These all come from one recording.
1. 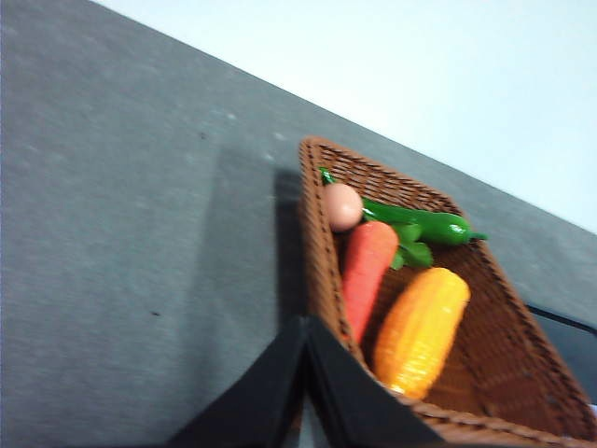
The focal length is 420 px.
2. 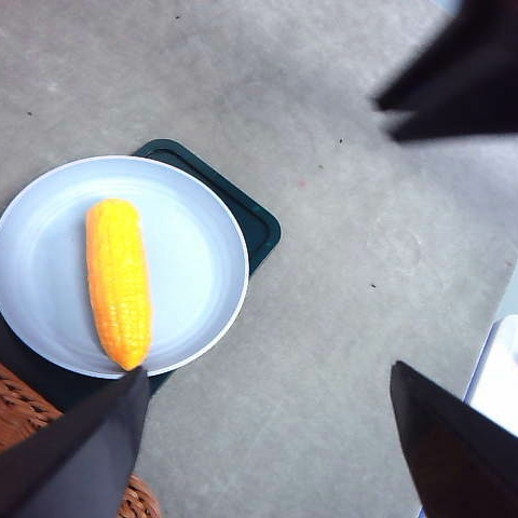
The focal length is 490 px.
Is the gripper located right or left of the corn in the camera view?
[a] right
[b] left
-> [a]
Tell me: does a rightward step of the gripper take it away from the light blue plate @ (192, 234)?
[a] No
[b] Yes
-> [b]
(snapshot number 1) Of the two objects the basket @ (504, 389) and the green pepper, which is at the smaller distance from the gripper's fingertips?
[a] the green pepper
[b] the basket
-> [b]
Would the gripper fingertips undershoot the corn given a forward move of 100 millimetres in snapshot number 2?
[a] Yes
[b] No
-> [a]
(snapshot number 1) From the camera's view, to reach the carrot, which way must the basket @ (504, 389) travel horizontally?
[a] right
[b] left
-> [b]
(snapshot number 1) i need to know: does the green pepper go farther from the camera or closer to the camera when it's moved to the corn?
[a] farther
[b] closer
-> [b]
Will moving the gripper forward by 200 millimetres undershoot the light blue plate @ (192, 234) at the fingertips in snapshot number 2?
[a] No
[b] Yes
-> [b]
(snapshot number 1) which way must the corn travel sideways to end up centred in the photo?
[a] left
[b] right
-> [a]
